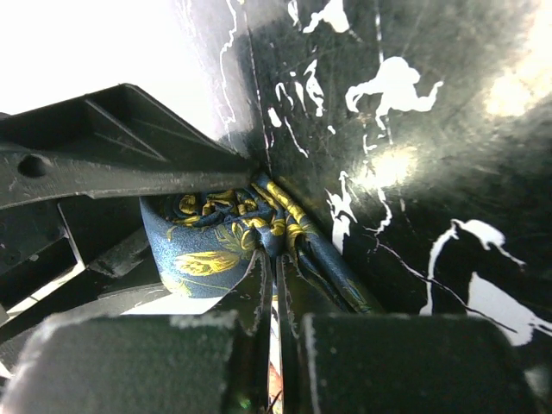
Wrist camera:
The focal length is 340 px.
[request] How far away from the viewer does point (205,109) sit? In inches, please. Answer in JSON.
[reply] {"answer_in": 7.1}
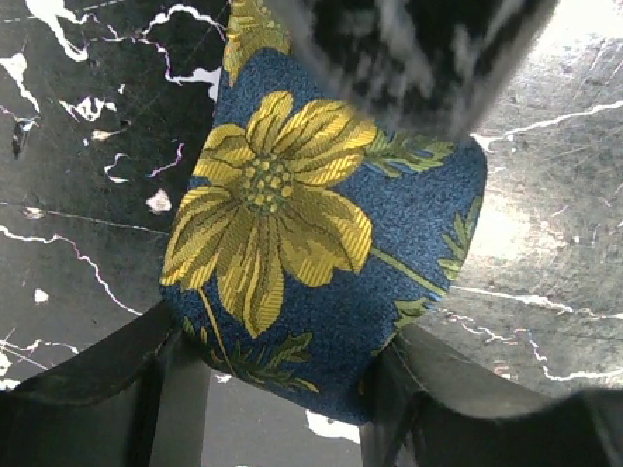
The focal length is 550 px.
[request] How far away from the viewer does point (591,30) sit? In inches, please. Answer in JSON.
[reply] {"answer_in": 5.2}
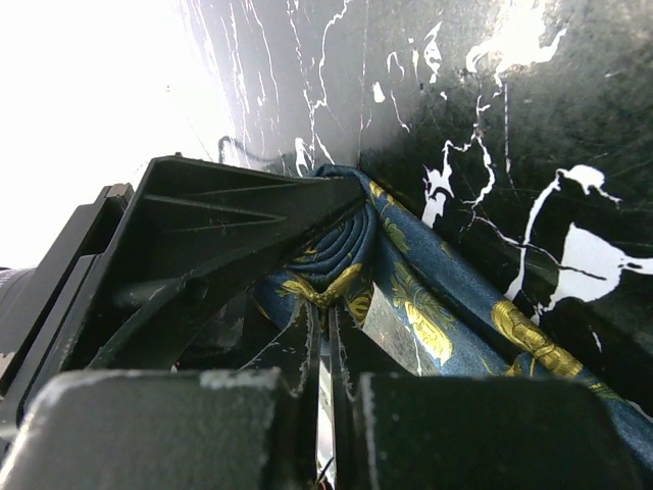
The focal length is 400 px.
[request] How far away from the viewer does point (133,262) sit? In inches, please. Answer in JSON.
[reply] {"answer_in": 4.8}
